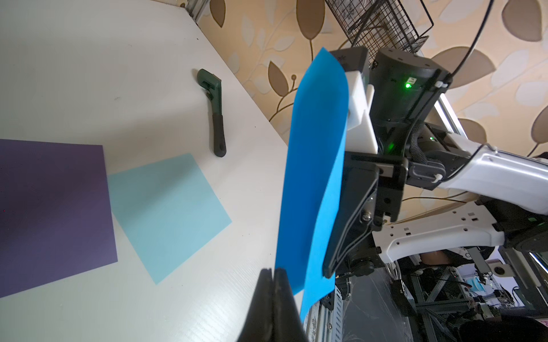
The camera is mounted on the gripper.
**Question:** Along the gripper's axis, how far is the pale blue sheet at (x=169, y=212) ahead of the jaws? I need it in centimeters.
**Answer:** Around 16.4 cm

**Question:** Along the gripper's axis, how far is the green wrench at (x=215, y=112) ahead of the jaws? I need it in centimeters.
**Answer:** Around 38.9 cm

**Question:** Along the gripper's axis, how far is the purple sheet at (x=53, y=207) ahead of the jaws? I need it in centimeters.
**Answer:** Around 10.2 cm

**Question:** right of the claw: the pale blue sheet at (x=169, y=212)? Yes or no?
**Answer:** No

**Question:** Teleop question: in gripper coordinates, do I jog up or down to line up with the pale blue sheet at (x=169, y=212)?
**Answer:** Down

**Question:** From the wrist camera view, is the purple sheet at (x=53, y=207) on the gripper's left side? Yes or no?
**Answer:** Yes

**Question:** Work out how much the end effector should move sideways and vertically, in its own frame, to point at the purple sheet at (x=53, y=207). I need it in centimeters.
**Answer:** Left: 23.4 cm; down: 3.8 cm

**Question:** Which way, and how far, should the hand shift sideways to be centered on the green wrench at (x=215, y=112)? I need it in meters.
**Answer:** Left: 0.134 m

